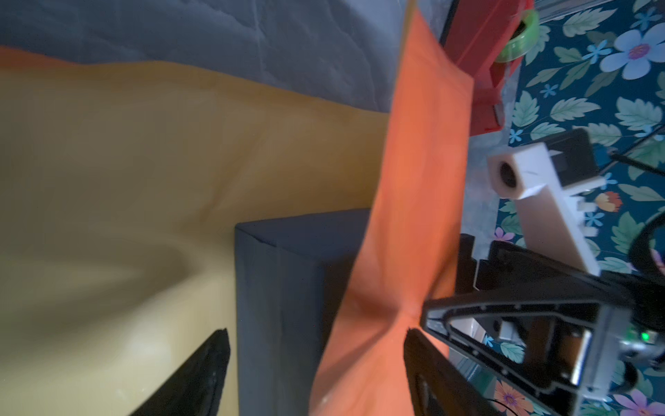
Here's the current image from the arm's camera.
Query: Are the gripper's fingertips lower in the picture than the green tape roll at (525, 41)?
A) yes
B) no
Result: A
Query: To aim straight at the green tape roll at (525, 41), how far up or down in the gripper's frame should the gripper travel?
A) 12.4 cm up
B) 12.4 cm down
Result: A
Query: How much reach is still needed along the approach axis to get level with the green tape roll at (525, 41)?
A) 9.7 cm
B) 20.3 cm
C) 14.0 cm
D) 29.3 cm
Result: B
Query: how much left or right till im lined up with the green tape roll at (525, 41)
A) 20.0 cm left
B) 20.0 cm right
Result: B
